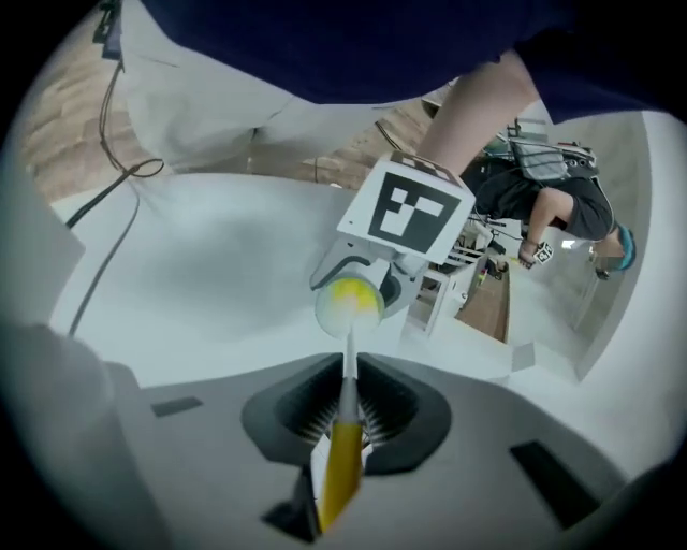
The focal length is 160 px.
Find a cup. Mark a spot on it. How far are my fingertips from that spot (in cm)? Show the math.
Where the fingertips would meet: pixel (337, 350), depth: about 10.7 cm
Cup: pixel (349, 305), depth: about 17.5 cm
Ahead = object depth - fingertip depth = 17.5 - 10.7 = 6.8 cm
Right of the fingertips: about 0.8 cm
Down from the fingertips: about -1.8 cm
Total distance = sqrt(ahead^2 + right^2 + down^2) = sqrt(6.8^2 + 0.8^2 + (-1.8)^2) = 7.1 cm
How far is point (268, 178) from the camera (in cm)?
20.7
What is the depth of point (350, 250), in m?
0.176
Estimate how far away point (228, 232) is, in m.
0.198
